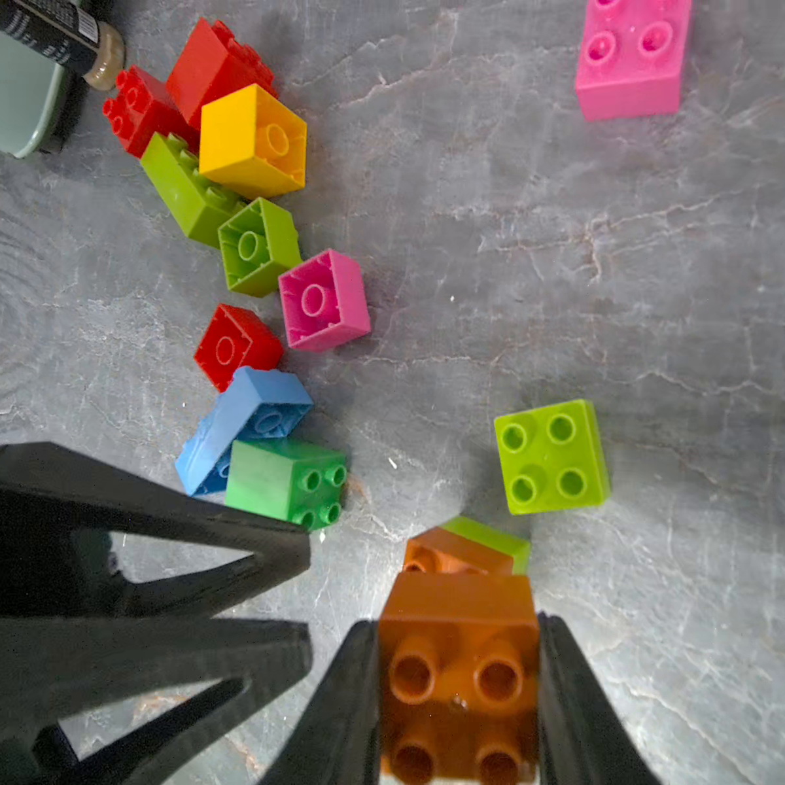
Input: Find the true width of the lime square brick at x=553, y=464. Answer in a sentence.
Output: The span of the lime square brick at x=553, y=464 from edge to edge is 33 mm.
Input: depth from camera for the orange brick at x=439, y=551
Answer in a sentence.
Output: The image puts the orange brick at x=439, y=551 at a depth of 141 mm.
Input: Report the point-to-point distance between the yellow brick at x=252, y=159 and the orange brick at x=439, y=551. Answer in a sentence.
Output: In the real scene, the yellow brick at x=252, y=159 and the orange brick at x=439, y=551 are separated by 180 mm, point to point.
